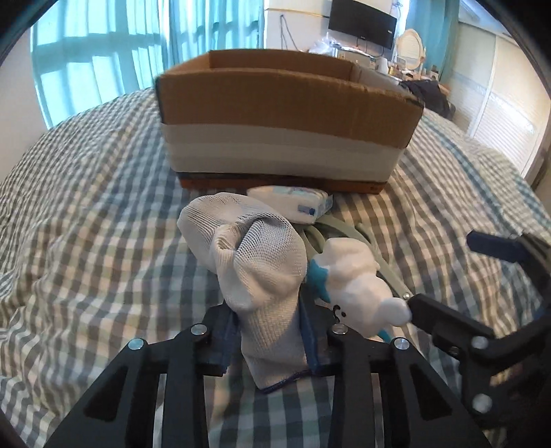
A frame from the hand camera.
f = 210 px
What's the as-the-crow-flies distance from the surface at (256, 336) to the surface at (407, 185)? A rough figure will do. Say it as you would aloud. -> twenty-four centimetres
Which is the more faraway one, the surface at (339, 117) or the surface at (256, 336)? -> the surface at (339, 117)
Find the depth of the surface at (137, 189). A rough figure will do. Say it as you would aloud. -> twenty centimetres
